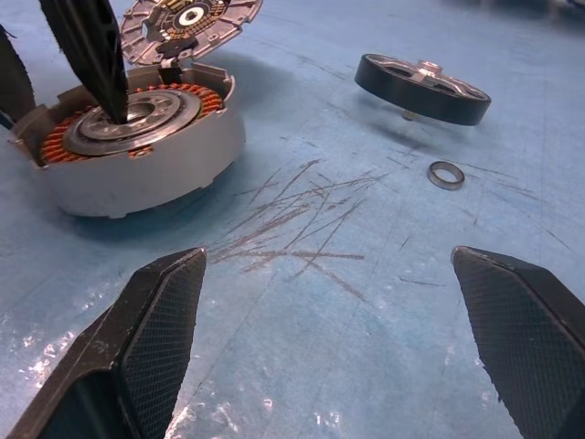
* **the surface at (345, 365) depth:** 0.127 meters.
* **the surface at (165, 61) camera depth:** 0.181 meters.
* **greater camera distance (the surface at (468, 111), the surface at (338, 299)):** The surface at (468, 111).
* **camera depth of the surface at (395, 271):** 0.156 meters.
